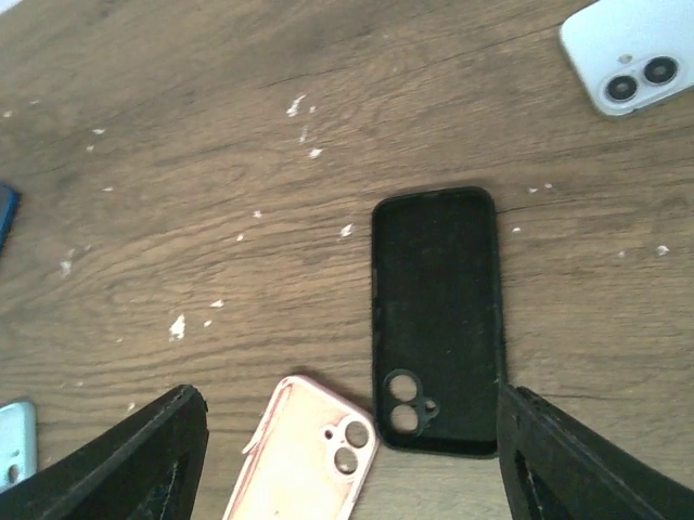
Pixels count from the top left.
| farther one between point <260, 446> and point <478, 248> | Point <260, 446> |
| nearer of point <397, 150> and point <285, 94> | Point <397, 150> |
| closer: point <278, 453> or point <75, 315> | Point <278, 453> |
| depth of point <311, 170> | 310 mm |
